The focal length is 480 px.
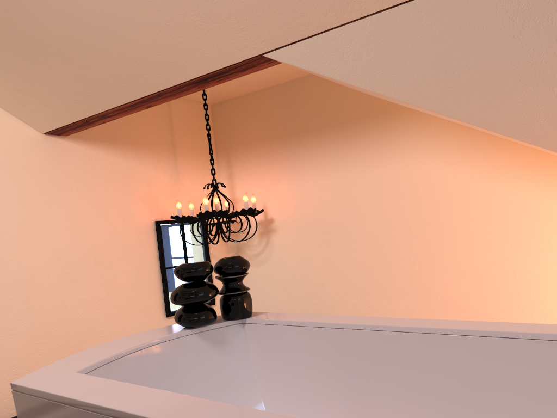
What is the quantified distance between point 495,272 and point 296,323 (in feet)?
5.11

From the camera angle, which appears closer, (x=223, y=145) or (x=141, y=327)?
(x=141, y=327)

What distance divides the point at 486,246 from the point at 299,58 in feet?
5.06

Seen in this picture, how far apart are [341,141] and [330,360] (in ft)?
6.27

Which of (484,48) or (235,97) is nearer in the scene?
(484,48)

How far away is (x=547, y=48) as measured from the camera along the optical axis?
133 centimetres

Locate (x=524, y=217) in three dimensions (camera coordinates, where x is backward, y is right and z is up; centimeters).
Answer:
(-246, 126, 6)

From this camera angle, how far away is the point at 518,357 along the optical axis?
1.11m

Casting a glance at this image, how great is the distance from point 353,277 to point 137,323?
1378 mm

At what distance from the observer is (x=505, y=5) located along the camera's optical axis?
131cm

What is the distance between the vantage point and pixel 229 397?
1502 mm

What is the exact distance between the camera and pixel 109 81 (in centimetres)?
205

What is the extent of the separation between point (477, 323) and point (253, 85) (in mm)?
2497

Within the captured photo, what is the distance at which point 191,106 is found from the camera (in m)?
3.53

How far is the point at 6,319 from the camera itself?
2.37 metres

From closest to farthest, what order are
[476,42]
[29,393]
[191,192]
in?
1. [29,393]
2. [476,42]
3. [191,192]

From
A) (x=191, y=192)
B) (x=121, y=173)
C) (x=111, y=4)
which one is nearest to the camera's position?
(x=111, y=4)

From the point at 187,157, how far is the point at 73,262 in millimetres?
1151

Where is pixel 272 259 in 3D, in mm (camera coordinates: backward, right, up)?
(-3434, -45, -221)

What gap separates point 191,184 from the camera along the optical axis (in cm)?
345

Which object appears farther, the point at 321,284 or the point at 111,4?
the point at 321,284

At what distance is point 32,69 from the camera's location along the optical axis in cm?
209

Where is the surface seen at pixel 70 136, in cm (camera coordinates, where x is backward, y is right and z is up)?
(-273, -118, 52)
